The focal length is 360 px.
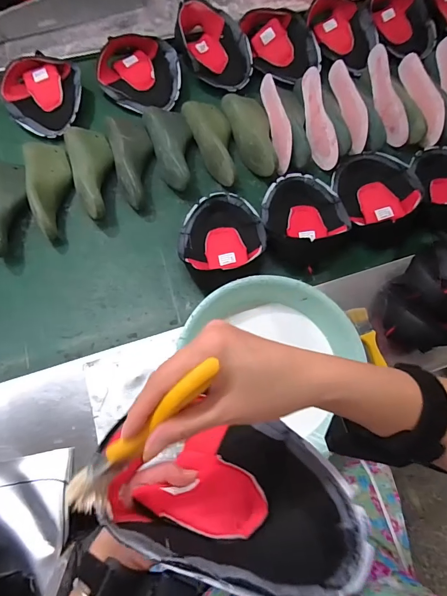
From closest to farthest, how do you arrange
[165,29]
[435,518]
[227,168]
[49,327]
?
[49,327]
[227,168]
[165,29]
[435,518]

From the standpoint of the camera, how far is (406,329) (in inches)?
26.22

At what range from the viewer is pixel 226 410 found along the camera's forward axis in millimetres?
237

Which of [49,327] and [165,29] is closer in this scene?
[49,327]

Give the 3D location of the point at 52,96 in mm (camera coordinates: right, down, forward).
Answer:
(-420, -494, 887)

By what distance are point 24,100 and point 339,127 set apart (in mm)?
758

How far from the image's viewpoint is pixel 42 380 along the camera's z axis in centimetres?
68.2

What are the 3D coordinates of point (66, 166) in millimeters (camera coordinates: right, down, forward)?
(-357, -299, 826)

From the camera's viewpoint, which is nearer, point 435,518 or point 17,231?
point 17,231

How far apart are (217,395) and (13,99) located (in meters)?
0.98

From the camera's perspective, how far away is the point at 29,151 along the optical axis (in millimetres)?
784

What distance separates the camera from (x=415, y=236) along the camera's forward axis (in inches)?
31.73

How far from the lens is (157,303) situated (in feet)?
2.50

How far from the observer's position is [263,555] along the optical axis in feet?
0.97

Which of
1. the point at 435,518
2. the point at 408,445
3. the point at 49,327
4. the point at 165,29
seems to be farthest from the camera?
the point at 435,518

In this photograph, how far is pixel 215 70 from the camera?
93.9cm

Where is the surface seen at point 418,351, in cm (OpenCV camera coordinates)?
(38.4, 10.6, 71.5)

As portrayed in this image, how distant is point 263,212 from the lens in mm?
796

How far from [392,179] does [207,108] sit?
459 mm

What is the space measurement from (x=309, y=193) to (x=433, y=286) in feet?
1.10

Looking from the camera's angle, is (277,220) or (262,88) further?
(262,88)

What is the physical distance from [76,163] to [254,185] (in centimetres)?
40.3

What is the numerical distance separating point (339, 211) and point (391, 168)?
16.9 centimetres
